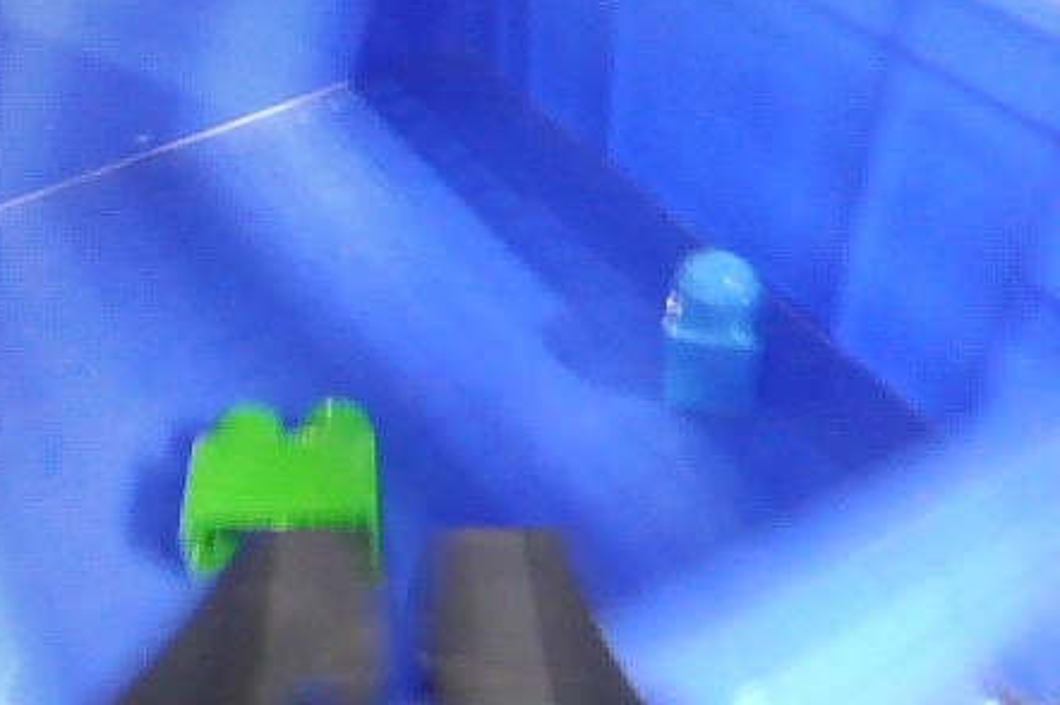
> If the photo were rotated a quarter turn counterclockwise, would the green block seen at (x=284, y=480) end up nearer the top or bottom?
bottom
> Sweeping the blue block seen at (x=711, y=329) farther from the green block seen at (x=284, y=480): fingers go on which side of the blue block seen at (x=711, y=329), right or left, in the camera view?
left
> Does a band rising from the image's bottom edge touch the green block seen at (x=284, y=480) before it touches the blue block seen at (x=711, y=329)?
yes
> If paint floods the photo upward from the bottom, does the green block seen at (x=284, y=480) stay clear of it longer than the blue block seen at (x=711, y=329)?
no
